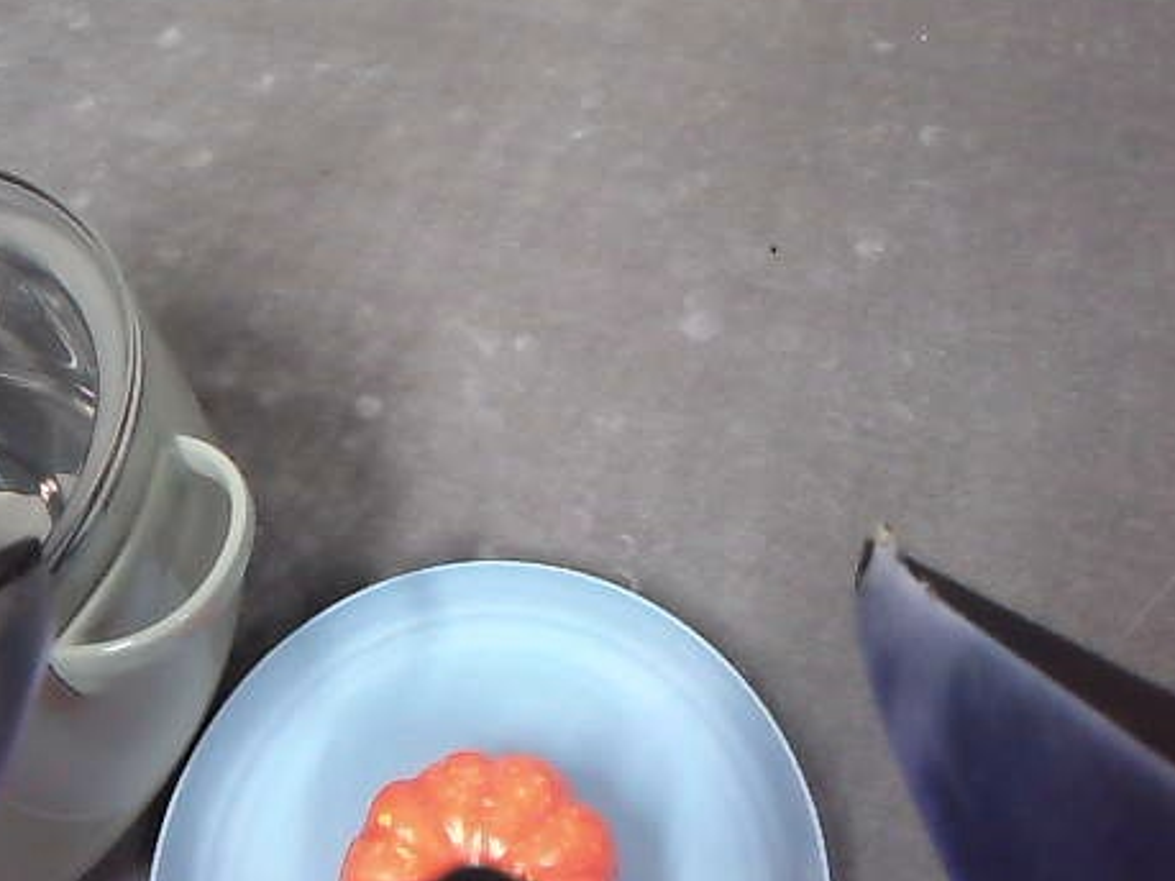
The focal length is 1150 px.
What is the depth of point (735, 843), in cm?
35.5
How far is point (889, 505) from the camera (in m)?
0.427
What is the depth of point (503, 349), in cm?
49.4
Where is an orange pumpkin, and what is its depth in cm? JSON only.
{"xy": [508, 813], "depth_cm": 31.6}
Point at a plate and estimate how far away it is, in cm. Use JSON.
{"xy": [492, 656], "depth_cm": 40.2}
